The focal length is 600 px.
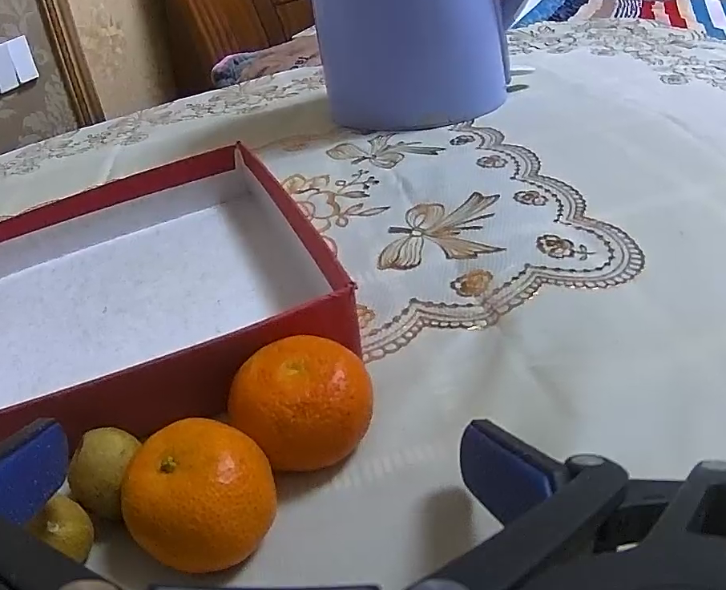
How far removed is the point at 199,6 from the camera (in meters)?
1.13

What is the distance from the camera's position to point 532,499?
10.0 cm

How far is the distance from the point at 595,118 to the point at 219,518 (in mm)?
373

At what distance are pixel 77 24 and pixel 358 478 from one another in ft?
3.91

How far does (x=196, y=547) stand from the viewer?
137 mm

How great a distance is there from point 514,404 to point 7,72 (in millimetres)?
1072

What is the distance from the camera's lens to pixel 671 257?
0.24m

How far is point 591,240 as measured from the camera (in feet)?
0.86

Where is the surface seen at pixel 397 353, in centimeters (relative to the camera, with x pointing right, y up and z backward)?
(1.3, -2.1, -21.9)

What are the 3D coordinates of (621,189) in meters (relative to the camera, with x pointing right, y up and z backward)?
(0.142, 0.055, -0.300)

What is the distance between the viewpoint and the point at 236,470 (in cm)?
14.5

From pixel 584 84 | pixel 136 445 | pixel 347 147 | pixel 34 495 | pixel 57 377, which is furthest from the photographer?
pixel 584 84

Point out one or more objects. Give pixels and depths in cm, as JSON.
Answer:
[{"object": "red tray", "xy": [153, 374], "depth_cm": 18.1}, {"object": "embroidered tablecloth", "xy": [642, 317], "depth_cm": 21.1}]

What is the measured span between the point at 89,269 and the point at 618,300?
0.27 m

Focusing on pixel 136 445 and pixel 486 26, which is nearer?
pixel 136 445

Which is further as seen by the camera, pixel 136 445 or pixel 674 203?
pixel 674 203

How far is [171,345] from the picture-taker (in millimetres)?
241

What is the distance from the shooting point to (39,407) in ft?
0.56
